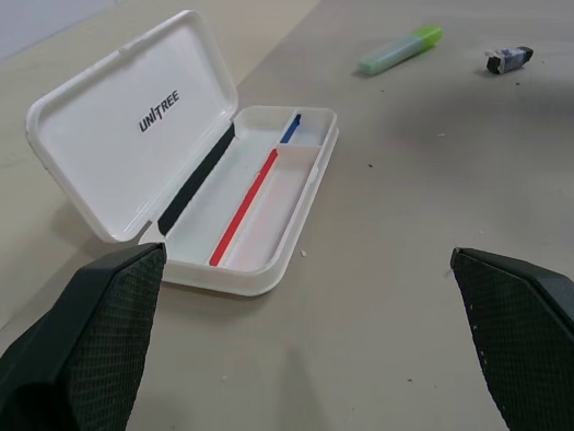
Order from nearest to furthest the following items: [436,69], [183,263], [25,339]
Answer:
[25,339], [183,263], [436,69]

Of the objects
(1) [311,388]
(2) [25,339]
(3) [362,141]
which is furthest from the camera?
(3) [362,141]

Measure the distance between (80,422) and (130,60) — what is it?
0.24 meters

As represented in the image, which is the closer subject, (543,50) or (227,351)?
(227,351)

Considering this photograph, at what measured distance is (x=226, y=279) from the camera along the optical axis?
23.0 cm

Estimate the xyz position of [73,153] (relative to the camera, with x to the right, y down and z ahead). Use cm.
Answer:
(-10.7, -3.1, 21.5)

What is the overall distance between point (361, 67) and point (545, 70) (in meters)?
0.17

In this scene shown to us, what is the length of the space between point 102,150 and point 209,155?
0.09 meters

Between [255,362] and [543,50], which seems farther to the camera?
[543,50]

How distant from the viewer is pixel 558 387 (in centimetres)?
6.6

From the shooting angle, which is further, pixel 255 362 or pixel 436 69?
pixel 436 69

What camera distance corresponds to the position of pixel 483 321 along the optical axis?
0.293ft

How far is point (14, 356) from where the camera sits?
0.06 m

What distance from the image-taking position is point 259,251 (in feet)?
0.86

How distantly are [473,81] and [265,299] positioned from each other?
12.28 inches

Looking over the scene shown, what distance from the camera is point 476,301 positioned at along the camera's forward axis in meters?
0.09

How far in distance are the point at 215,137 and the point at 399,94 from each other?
0.19 metres

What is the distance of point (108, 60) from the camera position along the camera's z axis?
0.24 metres

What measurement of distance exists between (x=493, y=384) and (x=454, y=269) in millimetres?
29

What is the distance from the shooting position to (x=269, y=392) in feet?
0.65

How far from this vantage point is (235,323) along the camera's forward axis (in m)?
0.23

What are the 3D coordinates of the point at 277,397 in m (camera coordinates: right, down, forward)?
(-0.005, 0.084, 0.194)

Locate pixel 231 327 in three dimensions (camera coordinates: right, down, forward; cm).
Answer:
(-3.0, 6.0, 22.7)
